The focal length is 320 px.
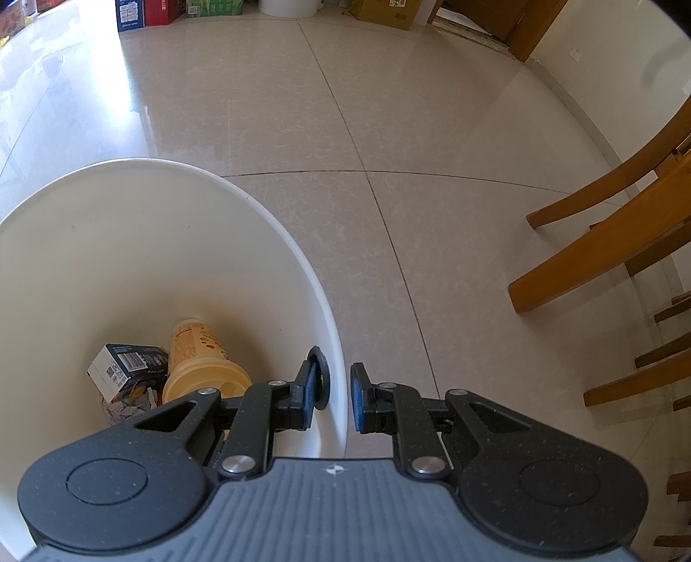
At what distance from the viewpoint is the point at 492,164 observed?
2.161ft

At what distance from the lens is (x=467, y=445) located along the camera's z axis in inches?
2.66

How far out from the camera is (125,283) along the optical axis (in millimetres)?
198

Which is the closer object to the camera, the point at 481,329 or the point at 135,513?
the point at 135,513

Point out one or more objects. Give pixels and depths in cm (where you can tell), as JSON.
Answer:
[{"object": "small dark box", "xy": [125, 368], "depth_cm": 21.8}, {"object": "yellow paper cup", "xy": [202, 359]}, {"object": "glossy beige tiled floor", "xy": [388, 108], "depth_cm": 63.8}]

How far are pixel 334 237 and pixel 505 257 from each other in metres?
0.339

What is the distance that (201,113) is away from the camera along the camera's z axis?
50.3cm

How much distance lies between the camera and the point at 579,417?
457 mm

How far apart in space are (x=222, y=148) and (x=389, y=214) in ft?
1.012

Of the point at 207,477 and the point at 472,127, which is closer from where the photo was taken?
the point at 207,477

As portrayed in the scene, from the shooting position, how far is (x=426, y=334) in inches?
17.22

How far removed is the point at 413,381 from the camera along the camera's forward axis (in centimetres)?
40.5

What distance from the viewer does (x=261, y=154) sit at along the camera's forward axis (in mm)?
492

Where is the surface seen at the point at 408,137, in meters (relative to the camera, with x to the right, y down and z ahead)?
(0.158, -0.340, 0.607)

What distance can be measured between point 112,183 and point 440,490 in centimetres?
18.4

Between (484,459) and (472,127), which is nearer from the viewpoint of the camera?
(484,459)

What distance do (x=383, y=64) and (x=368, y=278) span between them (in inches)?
28.37

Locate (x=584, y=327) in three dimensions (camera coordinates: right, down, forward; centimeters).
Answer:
(55.8, 7.0, 54.7)
